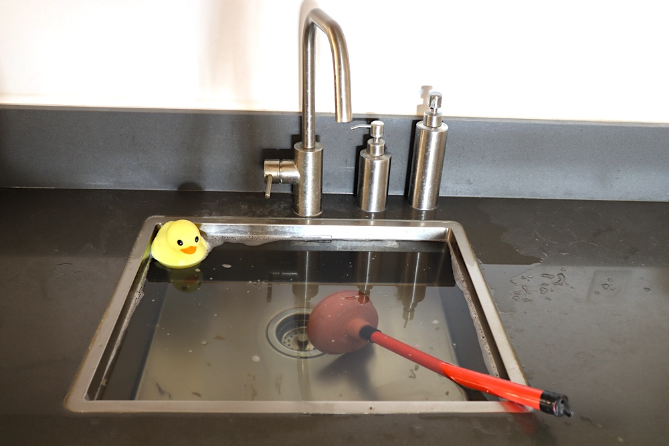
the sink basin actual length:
20 in
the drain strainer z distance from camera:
46 in
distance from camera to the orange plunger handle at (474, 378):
41 in
